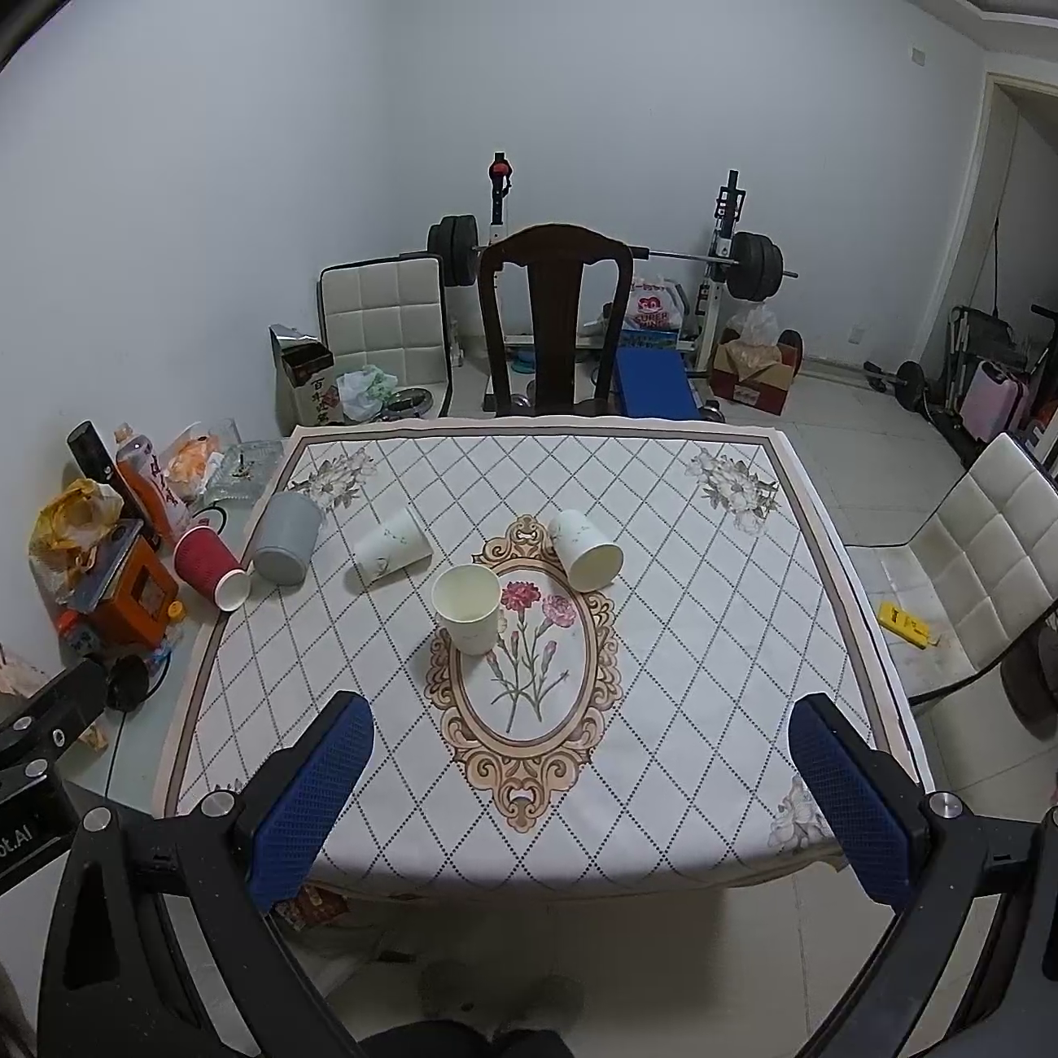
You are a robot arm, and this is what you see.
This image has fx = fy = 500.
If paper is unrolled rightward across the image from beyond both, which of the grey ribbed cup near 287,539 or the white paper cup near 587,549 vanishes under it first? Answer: the grey ribbed cup
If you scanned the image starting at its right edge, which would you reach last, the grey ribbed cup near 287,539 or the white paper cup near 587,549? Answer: the grey ribbed cup
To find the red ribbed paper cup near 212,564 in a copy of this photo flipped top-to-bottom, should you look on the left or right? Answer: left
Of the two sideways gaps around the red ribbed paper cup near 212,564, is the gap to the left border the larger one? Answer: no
